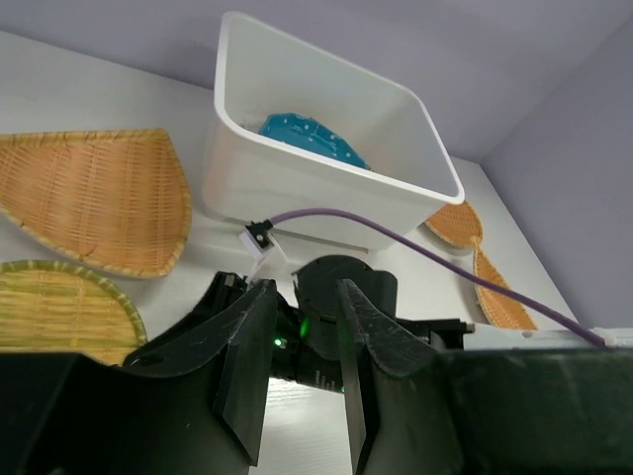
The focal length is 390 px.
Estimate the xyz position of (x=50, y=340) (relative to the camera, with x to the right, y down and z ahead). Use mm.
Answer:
(-230, 84, 328)

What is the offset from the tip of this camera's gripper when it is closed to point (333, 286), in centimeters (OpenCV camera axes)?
(1.6, 1.3, 11.0)

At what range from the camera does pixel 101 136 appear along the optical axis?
457 mm

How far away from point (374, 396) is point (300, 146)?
551 mm

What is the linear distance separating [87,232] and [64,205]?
0.132 ft

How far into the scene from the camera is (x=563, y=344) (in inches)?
10.53

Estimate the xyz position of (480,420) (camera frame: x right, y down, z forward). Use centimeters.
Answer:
(1.3, 1.4, 3.0)

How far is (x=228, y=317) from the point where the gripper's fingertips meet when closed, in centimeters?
5.0

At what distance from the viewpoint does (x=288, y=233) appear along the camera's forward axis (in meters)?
0.560

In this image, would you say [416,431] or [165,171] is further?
[165,171]

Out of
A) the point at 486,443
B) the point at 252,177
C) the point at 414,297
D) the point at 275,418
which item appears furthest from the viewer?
the point at 414,297

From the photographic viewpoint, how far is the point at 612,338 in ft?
0.858

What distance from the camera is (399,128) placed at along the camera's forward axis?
26.21 inches

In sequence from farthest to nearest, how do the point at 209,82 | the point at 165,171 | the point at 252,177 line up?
the point at 209,82, the point at 165,171, the point at 252,177

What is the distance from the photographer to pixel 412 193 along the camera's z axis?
1.523 ft

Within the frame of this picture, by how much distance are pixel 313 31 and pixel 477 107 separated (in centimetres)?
44.7

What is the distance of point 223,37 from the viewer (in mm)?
460

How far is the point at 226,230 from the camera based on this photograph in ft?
1.672

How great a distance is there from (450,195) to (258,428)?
47.2 cm

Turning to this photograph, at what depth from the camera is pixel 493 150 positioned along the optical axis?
1024mm

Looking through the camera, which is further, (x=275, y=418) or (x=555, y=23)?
(x=555, y=23)

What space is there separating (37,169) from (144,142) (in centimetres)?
12.4

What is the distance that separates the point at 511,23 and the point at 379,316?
84.4 cm

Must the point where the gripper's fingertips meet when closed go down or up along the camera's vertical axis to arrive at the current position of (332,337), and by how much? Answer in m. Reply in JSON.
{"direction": "down", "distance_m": 0.048}

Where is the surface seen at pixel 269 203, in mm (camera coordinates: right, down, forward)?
(-61, -49, 477)

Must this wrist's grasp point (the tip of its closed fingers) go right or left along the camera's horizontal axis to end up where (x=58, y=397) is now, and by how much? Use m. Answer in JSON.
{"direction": "left", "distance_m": 0.018}

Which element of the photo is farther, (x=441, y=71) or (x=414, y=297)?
(x=441, y=71)
